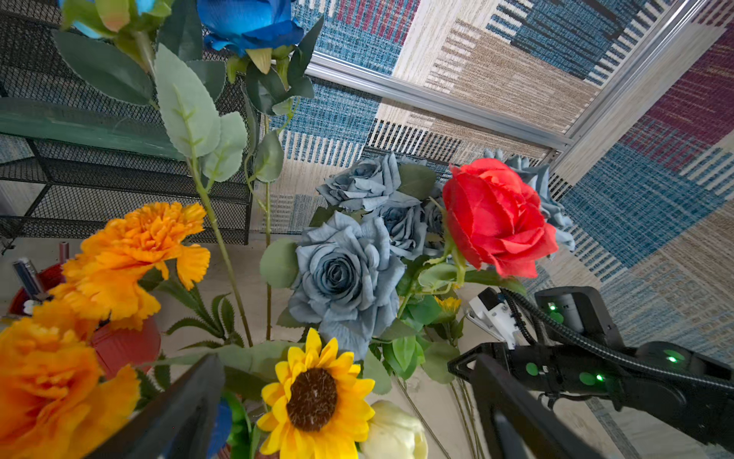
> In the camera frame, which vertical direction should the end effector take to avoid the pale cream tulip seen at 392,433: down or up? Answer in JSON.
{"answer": "up"}
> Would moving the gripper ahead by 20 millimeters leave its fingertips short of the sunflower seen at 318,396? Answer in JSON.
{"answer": true}
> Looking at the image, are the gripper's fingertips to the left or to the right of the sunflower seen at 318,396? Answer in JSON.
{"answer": "right"}
